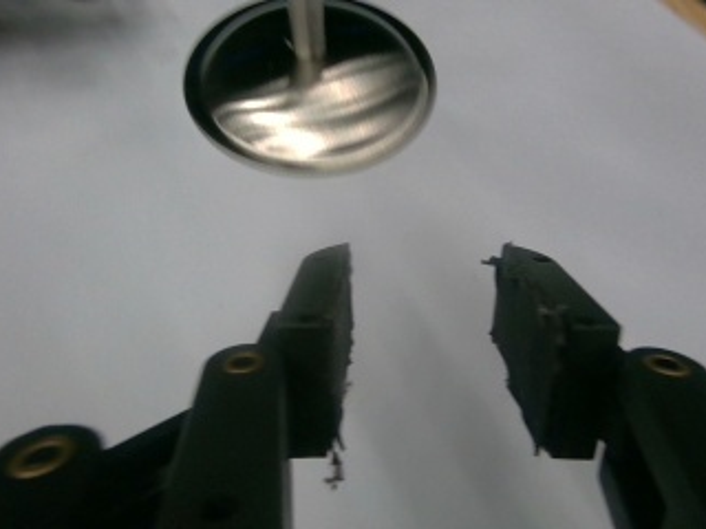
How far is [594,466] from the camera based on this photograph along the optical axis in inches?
7.66

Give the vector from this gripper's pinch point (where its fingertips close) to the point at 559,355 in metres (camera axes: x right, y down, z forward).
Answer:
(0.017, 0.008, -0.040)

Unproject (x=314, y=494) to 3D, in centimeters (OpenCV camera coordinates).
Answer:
(-1.5, 9.1, 19.0)

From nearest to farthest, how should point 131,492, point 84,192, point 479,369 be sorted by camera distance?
1. point 131,492
2. point 479,369
3. point 84,192

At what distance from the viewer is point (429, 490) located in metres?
0.191

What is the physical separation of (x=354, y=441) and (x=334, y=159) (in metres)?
0.141

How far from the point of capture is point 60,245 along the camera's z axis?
23.6 cm

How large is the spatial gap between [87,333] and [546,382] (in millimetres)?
206

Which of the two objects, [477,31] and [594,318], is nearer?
[594,318]

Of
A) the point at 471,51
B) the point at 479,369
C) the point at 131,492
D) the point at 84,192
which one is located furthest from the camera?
the point at 471,51

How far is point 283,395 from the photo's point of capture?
0.067 metres

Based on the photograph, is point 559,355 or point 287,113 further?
point 287,113

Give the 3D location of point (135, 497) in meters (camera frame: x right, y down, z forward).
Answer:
(-0.028, 0.030, 0.063)

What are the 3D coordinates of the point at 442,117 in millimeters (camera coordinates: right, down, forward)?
(52, -85, 275)

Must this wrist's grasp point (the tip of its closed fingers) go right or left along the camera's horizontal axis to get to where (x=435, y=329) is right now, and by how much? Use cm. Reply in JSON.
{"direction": "right", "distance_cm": 2.4}

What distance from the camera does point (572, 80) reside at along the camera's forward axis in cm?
29.1

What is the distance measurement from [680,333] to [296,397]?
8.64 inches

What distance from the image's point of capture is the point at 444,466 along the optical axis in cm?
19.5

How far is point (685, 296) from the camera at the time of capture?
229 millimetres

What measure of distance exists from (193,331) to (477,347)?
0.129 meters

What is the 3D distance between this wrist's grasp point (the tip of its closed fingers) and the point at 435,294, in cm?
11.9

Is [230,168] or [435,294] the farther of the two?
[230,168]

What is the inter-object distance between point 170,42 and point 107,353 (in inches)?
7.64

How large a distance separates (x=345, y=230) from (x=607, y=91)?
0.625 feet

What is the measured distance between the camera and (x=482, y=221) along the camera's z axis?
24.6 centimetres

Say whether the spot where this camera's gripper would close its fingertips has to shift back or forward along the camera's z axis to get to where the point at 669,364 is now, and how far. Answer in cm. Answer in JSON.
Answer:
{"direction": "back", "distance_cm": 4.4}

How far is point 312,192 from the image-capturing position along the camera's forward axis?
25.1cm
